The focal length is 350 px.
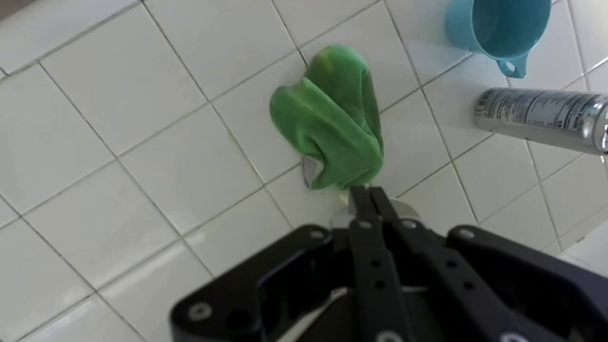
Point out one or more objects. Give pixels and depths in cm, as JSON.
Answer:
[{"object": "tiled desk", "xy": [156, 171], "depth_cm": 37.5}, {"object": "green cloth", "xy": [334, 118], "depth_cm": 37.0}]

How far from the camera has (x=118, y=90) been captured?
0.345 metres

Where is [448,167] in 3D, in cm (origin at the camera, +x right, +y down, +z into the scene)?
(19.0, -0.5, 46.1)

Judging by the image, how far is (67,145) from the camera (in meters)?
0.348

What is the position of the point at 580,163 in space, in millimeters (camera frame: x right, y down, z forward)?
(404, -12, 512)

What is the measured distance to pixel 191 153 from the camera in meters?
0.378

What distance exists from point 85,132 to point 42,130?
0.125ft

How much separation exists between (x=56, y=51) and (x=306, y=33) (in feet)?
0.789

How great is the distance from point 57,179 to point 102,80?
112 mm

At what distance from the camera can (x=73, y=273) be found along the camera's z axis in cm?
38.3

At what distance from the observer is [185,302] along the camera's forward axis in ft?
0.291

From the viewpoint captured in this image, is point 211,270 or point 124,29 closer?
point 124,29

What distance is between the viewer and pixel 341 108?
0.370 metres

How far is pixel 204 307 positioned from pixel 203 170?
0.314 metres

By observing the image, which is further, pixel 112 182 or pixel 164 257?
pixel 164 257

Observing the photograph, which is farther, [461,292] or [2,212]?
[2,212]

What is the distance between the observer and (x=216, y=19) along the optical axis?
0.349 m

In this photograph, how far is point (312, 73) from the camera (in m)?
0.378
